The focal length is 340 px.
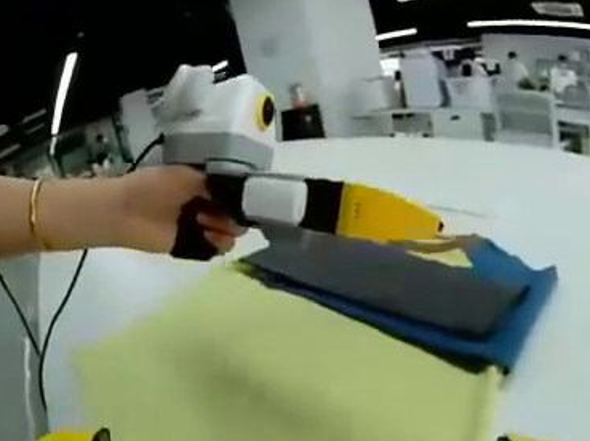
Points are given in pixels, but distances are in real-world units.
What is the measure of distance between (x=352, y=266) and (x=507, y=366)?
20.9 centimetres

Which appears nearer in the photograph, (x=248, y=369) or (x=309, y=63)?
(x=248, y=369)

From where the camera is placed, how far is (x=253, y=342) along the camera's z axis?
0.952ft

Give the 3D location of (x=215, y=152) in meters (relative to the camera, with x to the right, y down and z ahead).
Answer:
(-0.050, -0.044, 0.209)

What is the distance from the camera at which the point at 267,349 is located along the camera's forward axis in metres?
0.279

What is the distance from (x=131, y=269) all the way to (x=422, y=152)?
772 mm

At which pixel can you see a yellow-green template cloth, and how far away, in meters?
(293, 421), 0.201 meters

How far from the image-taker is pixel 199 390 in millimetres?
245

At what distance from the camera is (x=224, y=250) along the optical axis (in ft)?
0.810

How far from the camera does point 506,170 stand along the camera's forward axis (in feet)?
2.063

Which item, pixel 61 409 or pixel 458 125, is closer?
pixel 61 409

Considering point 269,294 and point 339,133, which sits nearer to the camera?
point 269,294

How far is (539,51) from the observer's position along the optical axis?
4547 millimetres

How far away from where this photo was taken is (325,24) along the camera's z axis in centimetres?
285.6

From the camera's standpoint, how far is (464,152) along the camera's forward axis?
815mm

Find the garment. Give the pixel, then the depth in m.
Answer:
(413,293), 0.301 m

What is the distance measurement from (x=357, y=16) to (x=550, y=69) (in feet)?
13.572

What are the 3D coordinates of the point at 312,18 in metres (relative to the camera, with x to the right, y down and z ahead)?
(0.157, -1.902, 2.750)

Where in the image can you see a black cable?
(45,333)

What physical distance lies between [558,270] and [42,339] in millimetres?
677
